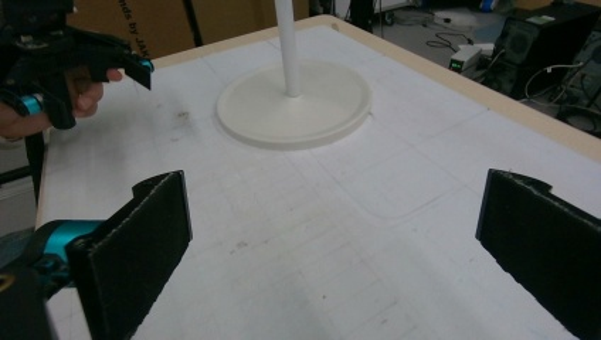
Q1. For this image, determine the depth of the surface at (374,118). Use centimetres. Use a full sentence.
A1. In camera coordinates, the surface at (374,118) has a depth of 38.5 centimetres.

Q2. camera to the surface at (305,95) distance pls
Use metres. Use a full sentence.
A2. In this image, the depth of the surface at (305,95) is roughly 0.414 metres.

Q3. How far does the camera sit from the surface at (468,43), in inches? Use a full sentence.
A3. In this image, the depth of the surface at (468,43) is roughly 81.9 inches.

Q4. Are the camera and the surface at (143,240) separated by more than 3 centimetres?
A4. yes

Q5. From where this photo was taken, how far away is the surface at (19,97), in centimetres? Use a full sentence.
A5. The surface at (19,97) sits 26.4 centimetres from the camera.

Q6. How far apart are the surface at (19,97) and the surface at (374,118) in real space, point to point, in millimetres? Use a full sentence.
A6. A string stretched from the surface at (19,97) to the surface at (374,118) would measure 358 millimetres.

